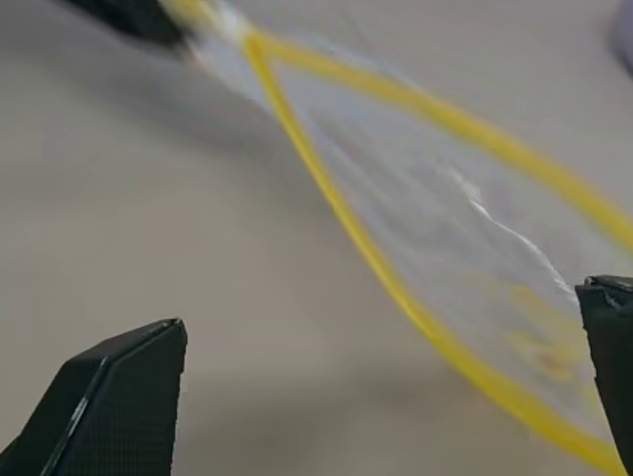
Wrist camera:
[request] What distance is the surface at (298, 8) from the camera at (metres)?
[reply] 0.305 metres
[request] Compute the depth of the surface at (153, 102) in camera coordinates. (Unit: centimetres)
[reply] 22.3 centimetres
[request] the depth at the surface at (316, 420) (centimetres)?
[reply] 17.6 centimetres
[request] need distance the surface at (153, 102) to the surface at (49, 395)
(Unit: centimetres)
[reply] 16.8 centimetres
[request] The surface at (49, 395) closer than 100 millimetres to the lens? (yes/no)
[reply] yes
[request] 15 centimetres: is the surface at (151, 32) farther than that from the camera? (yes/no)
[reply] yes
